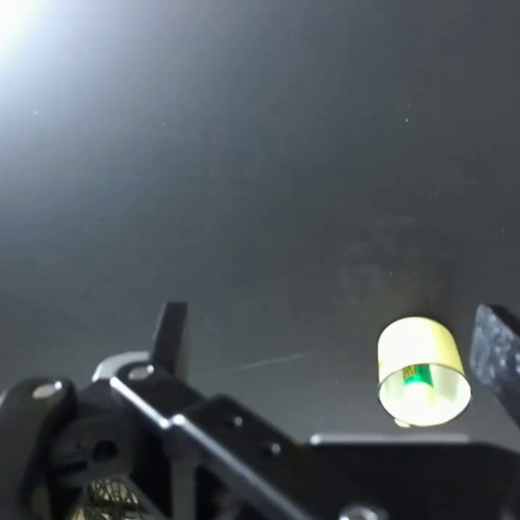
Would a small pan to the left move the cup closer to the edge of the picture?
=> yes
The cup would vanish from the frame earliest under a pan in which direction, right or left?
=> left
